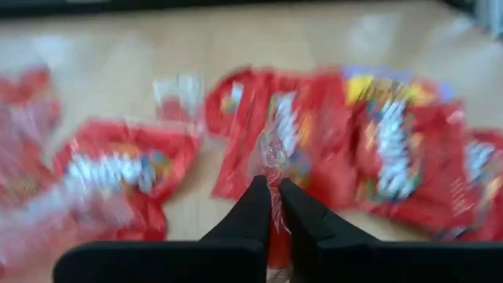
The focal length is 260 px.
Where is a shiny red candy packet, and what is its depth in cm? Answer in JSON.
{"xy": [413, 189], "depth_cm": 12.1}
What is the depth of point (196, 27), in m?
0.275
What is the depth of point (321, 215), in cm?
7.0
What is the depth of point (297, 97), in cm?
15.1
